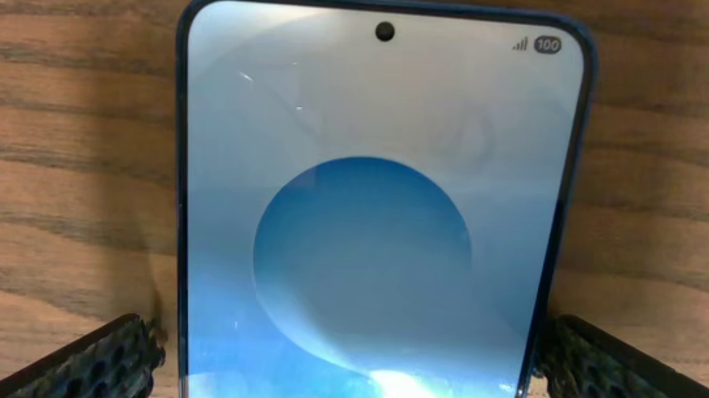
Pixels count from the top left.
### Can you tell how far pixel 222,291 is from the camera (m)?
0.086

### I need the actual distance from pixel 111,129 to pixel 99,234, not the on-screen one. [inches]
0.9

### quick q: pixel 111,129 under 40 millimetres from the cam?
No.

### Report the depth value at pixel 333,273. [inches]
3.3

